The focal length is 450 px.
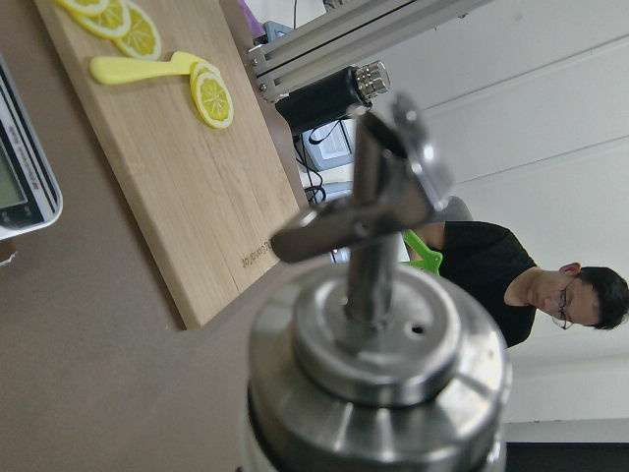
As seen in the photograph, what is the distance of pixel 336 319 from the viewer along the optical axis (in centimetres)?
16.2

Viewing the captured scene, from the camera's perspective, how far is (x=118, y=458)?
313 millimetres

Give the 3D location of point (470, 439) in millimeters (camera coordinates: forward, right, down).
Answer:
(140, 48, 63)

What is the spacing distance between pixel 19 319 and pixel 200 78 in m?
0.27

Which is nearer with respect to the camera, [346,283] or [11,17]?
[346,283]

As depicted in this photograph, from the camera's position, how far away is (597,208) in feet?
7.13

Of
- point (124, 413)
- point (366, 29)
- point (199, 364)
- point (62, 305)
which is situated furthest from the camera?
point (366, 29)

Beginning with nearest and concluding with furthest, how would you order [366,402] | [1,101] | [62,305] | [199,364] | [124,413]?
[366,402] → [1,101] → [62,305] → [124,413] → [199,364]

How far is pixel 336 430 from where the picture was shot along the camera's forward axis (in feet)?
0.46

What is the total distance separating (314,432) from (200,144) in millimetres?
353

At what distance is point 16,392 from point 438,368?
0.25 metres

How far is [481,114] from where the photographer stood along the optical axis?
2.25 m

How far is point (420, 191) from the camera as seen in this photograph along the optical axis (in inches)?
5.36

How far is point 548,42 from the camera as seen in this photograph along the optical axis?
6.693 ft

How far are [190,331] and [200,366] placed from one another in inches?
1.26

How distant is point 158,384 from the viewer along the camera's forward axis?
356 millimetres

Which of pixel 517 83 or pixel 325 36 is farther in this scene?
pixel 517 83

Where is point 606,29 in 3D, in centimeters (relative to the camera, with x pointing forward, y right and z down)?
(194.1, 125.1, -88.3)

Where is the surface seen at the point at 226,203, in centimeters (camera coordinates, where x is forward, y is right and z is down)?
(45.6, -9.0, -3.2)

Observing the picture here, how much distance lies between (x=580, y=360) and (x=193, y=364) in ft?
7.46

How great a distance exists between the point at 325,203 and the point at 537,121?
7.595 ft

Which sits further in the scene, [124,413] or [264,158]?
[264,158]

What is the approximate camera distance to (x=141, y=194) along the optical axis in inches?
14.35
